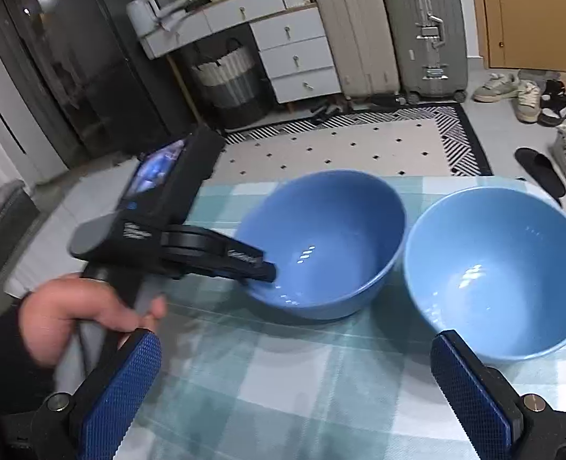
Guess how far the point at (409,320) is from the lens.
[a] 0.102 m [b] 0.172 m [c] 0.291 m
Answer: c
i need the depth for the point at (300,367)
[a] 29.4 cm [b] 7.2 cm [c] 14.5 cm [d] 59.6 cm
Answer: a
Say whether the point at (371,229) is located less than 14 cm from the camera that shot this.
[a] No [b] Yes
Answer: a
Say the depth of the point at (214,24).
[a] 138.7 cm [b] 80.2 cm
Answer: a
